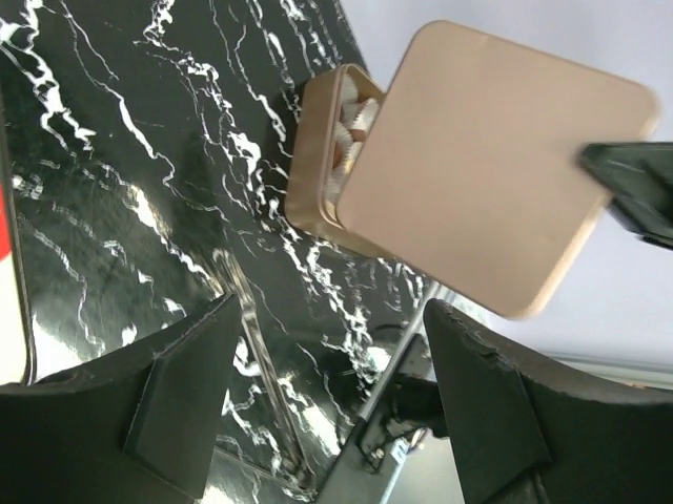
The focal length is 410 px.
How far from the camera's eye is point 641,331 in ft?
2.140

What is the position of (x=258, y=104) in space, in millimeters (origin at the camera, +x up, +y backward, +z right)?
(157, -422, -83)

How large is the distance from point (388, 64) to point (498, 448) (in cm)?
60.3

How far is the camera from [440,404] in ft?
1.699

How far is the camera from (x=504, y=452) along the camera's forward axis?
8.1 cm

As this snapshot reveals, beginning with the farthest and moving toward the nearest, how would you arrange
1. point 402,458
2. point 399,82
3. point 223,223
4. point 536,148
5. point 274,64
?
point 402,458 > point 274,64 > point 223,223 > point 399,82 > point 536,148

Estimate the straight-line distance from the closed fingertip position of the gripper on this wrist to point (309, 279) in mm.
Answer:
322

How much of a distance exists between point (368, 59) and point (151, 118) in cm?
35.0

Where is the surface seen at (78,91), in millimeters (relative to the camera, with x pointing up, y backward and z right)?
(120, -296, -189)

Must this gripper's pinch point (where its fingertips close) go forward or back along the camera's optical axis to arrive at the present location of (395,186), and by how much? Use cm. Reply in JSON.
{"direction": "forward", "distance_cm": 17.7}

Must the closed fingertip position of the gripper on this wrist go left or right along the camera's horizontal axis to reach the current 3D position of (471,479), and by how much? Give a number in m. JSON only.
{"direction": "right", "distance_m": 0.035}

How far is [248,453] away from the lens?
0.398 metres

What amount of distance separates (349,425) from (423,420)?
3.83 inches

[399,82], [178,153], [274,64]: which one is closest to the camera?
[399,82]

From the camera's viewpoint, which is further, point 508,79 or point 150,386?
point 508,79

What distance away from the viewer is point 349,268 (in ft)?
1.723

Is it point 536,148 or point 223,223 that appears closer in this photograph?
point 536,148

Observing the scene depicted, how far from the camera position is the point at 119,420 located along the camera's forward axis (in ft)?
0.217

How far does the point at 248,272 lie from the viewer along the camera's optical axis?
0.405m

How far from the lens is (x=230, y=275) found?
15.36 inches

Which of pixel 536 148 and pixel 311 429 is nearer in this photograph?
pixel 536 148

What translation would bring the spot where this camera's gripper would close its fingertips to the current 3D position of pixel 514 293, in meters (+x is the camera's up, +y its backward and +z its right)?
(-0.008, -0.150, 0.131)

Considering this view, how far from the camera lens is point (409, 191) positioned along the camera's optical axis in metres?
0.321

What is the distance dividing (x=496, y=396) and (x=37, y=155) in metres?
0.320

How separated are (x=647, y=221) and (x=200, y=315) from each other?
0.299m

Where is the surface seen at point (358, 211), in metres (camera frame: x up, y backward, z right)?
(0.037, -0.340, 0.017)

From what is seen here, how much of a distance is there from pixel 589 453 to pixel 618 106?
29.2 cm
